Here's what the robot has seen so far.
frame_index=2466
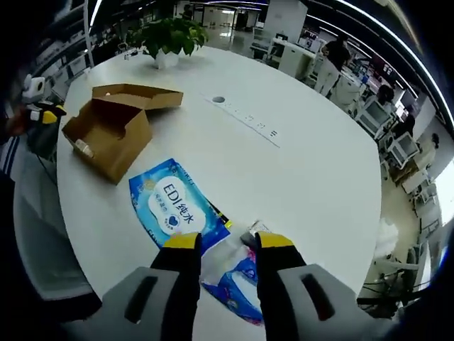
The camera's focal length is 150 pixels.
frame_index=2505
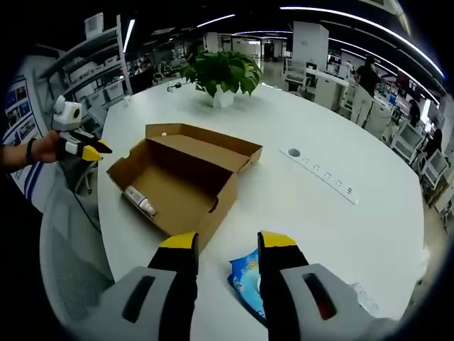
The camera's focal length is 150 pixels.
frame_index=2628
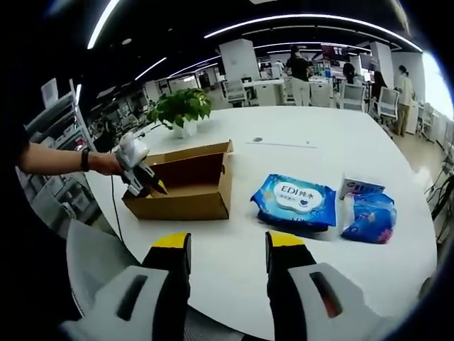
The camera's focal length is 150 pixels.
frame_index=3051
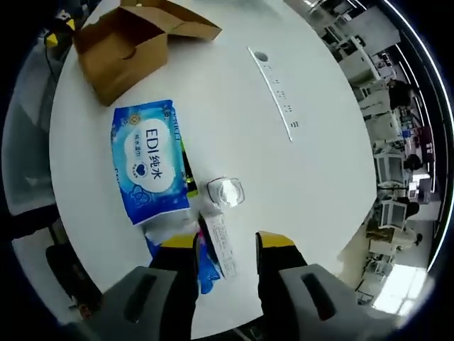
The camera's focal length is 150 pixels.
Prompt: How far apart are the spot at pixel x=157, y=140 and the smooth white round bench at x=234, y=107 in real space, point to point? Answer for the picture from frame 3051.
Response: The distance is about 0.165 metres.

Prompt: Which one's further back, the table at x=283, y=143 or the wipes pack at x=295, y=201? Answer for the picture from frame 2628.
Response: That would be the table.

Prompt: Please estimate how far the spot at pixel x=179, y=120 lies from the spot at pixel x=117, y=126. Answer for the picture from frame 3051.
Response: I get 0.113 metres.

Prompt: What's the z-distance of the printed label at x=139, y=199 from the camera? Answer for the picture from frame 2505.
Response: The camera is 0.300 metres from the printed label at x=139, y=199.

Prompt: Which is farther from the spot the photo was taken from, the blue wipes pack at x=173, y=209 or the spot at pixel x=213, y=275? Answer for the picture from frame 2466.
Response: The farther one is the blue wipes pack at x=173, y=209.

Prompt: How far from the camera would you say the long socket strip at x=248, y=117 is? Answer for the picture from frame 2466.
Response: 0.425 metres, roughly.

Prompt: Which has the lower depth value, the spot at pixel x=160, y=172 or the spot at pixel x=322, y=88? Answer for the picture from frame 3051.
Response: Closer: the spot at pixel x=160, y=172

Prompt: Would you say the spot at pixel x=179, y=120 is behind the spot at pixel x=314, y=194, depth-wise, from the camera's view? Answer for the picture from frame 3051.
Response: No

